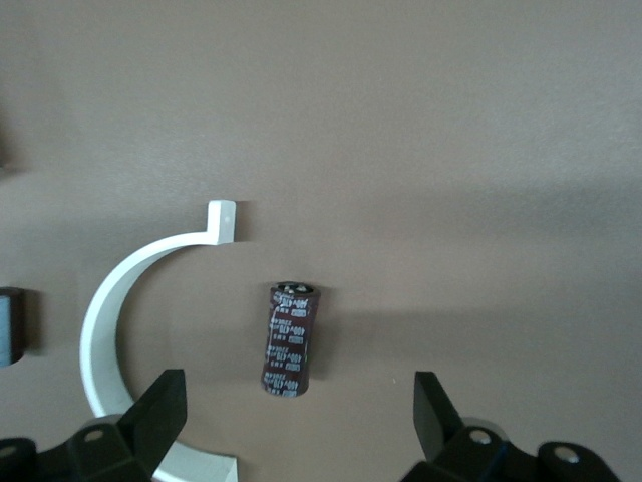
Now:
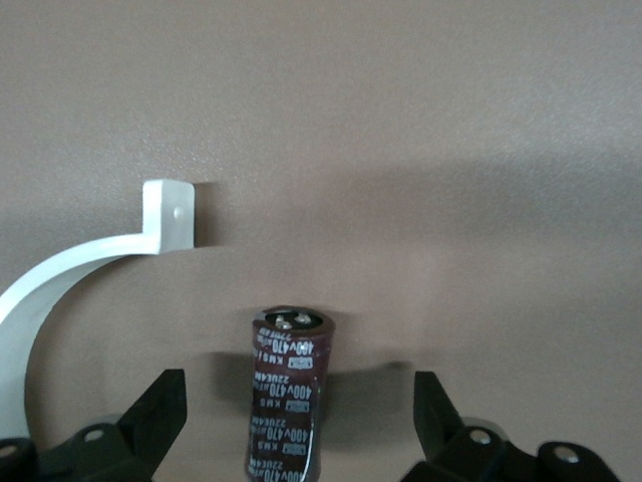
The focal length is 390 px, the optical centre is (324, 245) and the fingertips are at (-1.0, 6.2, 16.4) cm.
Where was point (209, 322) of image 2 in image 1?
[241, 289]
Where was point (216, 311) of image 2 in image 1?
[245, 283]
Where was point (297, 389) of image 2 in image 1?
[296, 329]
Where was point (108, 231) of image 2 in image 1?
[178, 229]
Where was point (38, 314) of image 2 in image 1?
[129, 283]
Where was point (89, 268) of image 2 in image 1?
[166, 253]
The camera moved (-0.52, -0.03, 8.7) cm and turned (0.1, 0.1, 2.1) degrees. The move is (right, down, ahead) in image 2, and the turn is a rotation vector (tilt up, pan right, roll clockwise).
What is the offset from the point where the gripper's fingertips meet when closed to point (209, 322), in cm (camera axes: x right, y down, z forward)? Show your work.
Match in image 1: (241, 289)
Lens distortion: small
With the camera's turn undone = (241, 289) rotated by (-0.1, -0.1, -2.1) degrees = (242, 293)
Shift in x = 242 − 209 = 33 px
Pixels from centre = 242 − 324 = -82 px
Depth = (focal length × move right − pixels from centre × move ahead) / shift = (390 × (-0.52) − (-82) × 8.7) / 33 = (-202.8 − (-713.4)) / 33 = 510.6 / 33 = 15.5 cm
Right of the camera = (x − centre x) × depth / focal length = (209 − 324) × 15.5 / 390 = -4.6 cm
Down from the camera = (y − centre y) × depth / focal length = (322 − 245) × 15.5 / 390 = 3.1 cm
From the fingertips = (right, down, depth) − fingertips = (-4.6, 3.1, 15.5) − (-1.0, 6.2, 16.4) = (-3.6, -3.1, -0.9) cm
Is that point where the fingertips would close? no
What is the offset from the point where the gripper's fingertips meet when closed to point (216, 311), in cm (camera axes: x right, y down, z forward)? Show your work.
Match in image 1: (245, 283)
Lens distortion: small
With the camera's turn undone = (245, 283) rotated by (-0.1, -0.1, -2.1) degrees = (246, 287)
Shift in x = 246 − 216 = 30 px
Pixels from centre = 246 − 324 = -78 px
Depth = (focal length × move right − pixels from centre × move ahead) / shift = (390 × (-0.52) − (-78) × 8.7) / 30 = (-202.8 − (-678.6)) / 30 = 475.8 / 30 = 15.9 cm
Right of the camera = (x − centre x) × depth / focal length = (216 − 324) × 15.9 / 390 = -4.4 cm
Down from the camera = (y − centre y) × depth / focal length = (311 − 245) × 15.9 / 390 = 2.7 cm
From the fingertips = (right, down, depth) − fingertips = (-4.4, 2.7, 15.9) − (-1.0, 6.2, 16.4) = (-3.4, -3.5, -0.5) cm
Is that point where the fingertips would close? no
